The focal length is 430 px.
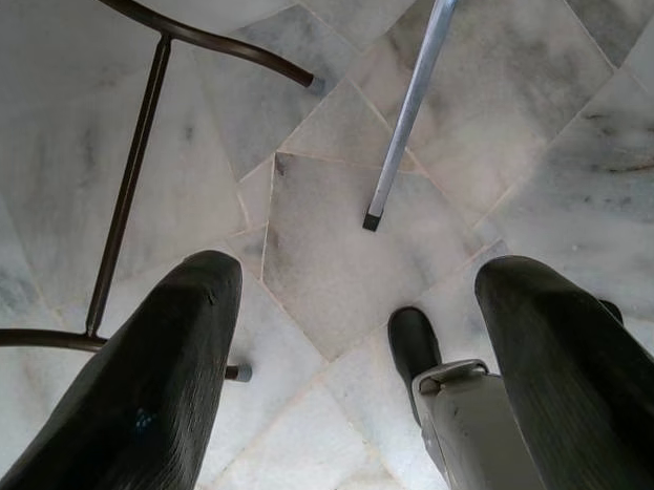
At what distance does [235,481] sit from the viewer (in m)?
0.664

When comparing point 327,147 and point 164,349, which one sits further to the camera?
point 327,147

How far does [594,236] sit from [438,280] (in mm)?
253

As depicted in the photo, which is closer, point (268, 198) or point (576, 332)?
point (576, 332)

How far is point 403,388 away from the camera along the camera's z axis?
2.135 feet

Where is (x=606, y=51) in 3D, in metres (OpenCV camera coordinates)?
(0.442, -0.306, 0.659)

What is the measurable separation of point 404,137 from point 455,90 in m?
0.220

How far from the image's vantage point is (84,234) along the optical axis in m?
0.686

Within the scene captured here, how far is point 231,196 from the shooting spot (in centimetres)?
67.8

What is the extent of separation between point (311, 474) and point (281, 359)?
185mm

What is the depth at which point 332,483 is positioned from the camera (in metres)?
0.654

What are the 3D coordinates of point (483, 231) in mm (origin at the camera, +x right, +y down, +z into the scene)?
(244, -21, 655)

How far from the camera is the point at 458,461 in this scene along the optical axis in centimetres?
24.9

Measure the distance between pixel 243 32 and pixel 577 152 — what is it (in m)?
0.568

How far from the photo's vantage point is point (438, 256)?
65.6cm

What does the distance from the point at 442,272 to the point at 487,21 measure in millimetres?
409

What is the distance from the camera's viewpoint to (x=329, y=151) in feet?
2.206

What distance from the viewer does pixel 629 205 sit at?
2.121 ft

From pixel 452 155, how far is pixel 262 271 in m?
0.351

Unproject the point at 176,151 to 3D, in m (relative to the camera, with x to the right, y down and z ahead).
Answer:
(-0.243, -0.151, 0.686)
